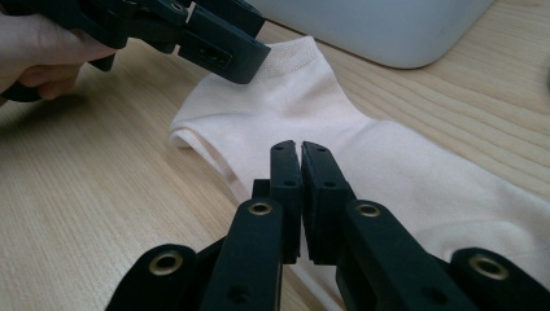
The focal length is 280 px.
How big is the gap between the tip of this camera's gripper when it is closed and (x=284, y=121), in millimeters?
29

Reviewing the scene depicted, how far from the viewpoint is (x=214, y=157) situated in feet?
0.402

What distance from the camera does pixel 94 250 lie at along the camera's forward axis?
0.128 metres

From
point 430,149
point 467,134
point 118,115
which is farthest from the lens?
point 118,115

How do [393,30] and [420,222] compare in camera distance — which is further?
[393,30]

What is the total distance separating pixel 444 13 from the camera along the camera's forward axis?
5.61 inches

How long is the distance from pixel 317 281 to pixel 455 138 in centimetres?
10.1

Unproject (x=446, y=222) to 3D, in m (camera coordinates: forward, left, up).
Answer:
(0.098, -0.060, -0.023)

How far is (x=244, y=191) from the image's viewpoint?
0.397 feet

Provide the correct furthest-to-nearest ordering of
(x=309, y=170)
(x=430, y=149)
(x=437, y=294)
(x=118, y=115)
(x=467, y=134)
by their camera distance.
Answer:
(x=118, y=115) > (x=467, y=134) > (x=430, y=149) > (x=309, y=170) > (x=437, y=294)

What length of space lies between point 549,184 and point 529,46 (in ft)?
0.343

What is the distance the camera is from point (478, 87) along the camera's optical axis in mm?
161

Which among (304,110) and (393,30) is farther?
(393,30)

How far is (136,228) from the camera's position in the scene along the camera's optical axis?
132mm

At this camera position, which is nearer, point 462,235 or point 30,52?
point 462,235

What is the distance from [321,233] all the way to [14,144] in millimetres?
201

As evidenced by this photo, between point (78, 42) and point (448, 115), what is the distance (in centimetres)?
19.4

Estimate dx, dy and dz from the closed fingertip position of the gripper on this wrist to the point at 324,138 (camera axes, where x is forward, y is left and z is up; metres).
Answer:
(0.018, -0.014, 0.015)

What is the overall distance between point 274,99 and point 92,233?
4.24 inches

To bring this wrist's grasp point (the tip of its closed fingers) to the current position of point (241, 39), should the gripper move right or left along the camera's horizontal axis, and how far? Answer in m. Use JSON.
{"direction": "left", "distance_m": 0.025}

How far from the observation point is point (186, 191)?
0.464 feet

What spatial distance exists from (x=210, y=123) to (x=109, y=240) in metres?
0.074

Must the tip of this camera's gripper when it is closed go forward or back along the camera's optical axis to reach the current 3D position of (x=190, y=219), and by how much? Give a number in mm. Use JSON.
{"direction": "forward", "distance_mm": 20}

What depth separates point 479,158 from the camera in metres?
0.134

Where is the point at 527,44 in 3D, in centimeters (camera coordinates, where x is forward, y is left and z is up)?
(17.7, -15.9, 7.0)

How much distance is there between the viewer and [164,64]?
20.5 cm

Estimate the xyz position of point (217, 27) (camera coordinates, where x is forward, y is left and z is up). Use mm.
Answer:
(135, 27, 61)
